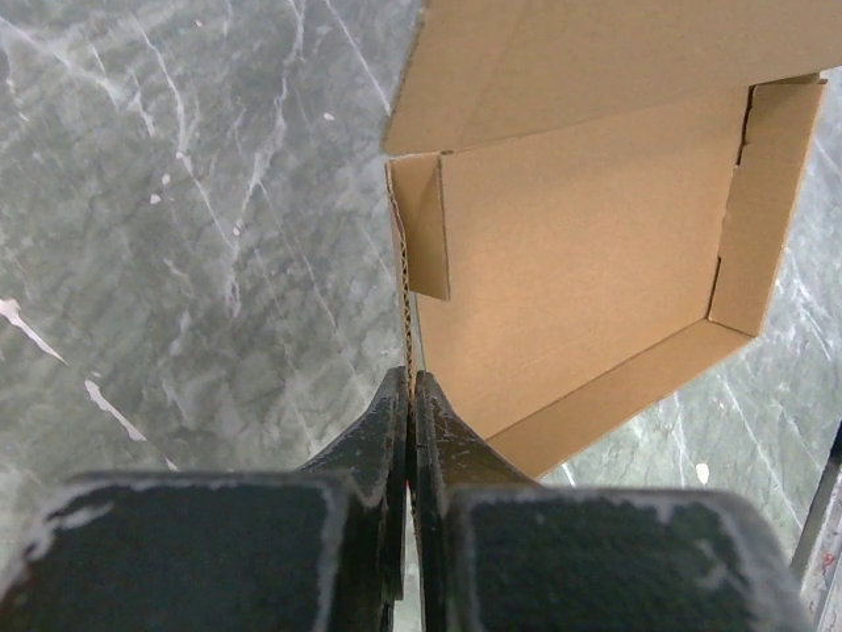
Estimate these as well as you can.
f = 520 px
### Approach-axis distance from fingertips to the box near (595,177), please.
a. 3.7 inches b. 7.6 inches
a

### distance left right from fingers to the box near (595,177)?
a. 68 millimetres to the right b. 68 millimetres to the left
a

